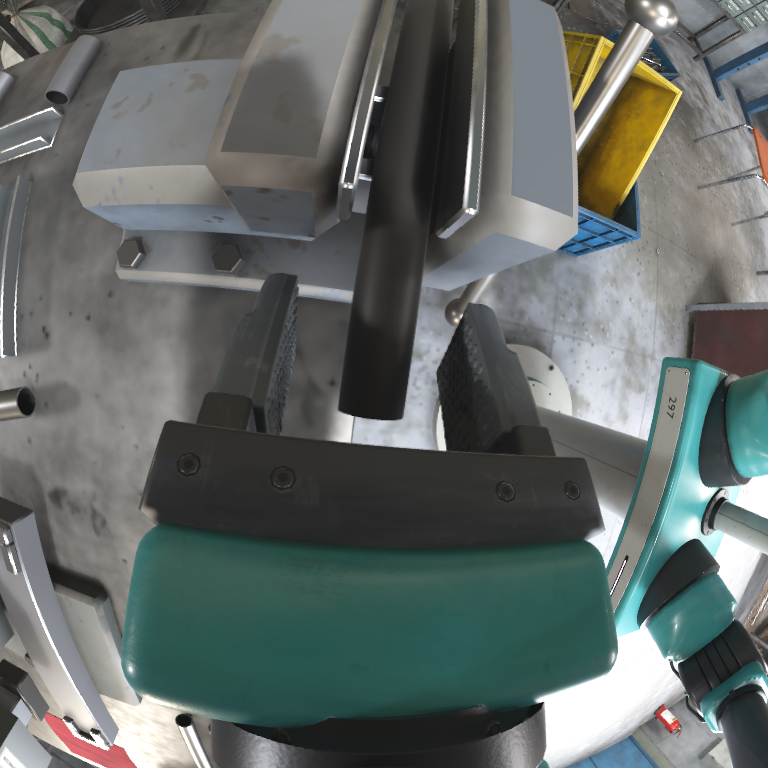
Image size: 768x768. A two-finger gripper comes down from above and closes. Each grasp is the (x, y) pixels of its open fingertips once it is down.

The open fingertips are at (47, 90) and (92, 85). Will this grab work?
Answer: Yes

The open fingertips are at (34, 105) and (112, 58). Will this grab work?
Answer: Yes

